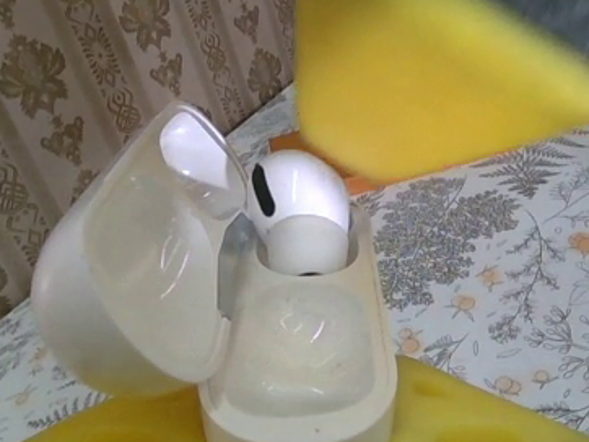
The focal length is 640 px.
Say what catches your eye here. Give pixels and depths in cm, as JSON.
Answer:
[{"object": "white charging case", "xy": [295, 400], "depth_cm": 6.4}, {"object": "lid", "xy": [132, 262], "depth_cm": 6.5}]

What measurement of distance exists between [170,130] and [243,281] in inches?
1.04

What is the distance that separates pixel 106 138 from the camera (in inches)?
24.09

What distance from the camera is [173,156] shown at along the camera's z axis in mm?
91

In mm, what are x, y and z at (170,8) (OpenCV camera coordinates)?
(-131, -223, 649)

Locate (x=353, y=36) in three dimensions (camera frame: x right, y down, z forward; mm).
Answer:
(6, -18, 60)

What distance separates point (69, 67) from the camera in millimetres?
568

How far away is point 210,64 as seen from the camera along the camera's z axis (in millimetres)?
708

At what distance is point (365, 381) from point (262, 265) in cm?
2.8

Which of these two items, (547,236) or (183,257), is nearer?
(183,257)

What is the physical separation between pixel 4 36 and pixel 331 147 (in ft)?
1.709

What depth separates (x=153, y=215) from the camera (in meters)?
0.076

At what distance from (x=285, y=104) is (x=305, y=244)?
2.205ft

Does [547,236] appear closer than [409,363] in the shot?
No

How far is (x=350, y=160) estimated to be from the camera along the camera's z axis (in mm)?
81

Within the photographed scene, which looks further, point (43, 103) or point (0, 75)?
point (43, 103)

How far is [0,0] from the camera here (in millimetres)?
508

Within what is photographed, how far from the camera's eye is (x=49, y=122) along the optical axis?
1.842 feet
